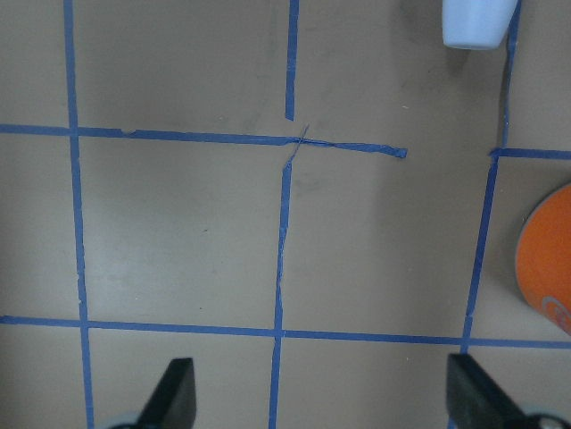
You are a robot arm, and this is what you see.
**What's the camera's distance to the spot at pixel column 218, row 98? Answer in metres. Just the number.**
0.460

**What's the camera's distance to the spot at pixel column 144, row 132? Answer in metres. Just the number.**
0.466

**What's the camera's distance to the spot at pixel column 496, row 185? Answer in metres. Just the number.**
0.474

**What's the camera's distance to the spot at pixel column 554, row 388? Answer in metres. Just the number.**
0.515

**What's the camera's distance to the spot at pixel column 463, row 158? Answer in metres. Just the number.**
0.470

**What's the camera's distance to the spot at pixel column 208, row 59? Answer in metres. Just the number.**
0.453

